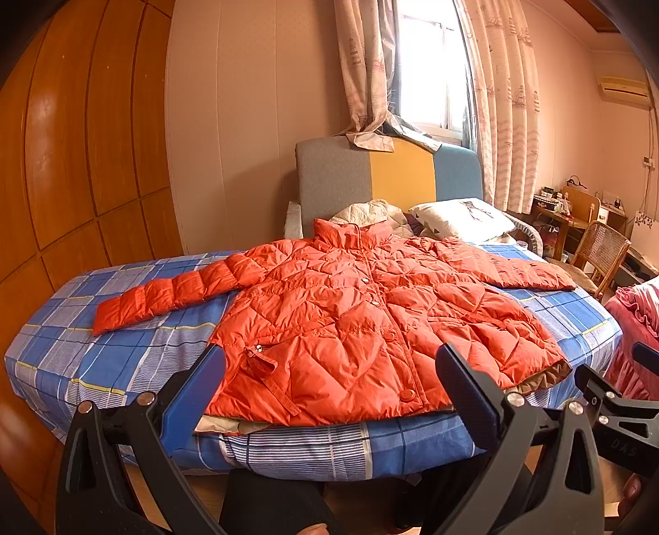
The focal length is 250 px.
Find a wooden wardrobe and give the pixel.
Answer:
[82, 164]

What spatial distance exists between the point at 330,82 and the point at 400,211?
93.8cm

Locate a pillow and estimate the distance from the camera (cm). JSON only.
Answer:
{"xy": [461, 217], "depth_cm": 100.3}

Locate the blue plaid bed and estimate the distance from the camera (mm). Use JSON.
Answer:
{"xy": [123, 362], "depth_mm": 317}

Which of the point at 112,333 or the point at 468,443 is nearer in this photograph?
the point at 468,443

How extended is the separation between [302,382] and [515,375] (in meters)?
0.261

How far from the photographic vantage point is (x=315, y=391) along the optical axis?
0.250 meters

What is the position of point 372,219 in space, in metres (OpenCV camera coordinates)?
(0.202, -0.262, 1.135)

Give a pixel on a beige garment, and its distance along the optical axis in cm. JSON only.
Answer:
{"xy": [370, 212], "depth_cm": 114.5}

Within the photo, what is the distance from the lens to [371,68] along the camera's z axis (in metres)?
1.027

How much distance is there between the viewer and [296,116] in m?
1.345

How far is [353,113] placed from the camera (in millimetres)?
1199

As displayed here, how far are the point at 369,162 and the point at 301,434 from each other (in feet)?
4.237

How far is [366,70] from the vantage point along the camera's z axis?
1.054 m

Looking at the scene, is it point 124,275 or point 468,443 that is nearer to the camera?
point 468,443

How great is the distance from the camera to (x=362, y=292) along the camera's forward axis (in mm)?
463

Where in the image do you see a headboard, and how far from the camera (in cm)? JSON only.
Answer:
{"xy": [387, 181], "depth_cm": 127.2}

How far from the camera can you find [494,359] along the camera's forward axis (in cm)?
27.1

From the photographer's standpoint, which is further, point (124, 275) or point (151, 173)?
point (151, 173)

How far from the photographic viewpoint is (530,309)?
418 millimetres

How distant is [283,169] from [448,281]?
4.402ft

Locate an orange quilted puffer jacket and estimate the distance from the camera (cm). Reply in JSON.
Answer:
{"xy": [350, 321], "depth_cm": 37.0}

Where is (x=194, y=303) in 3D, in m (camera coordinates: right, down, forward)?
(-0.269, 0.053, 0.463)
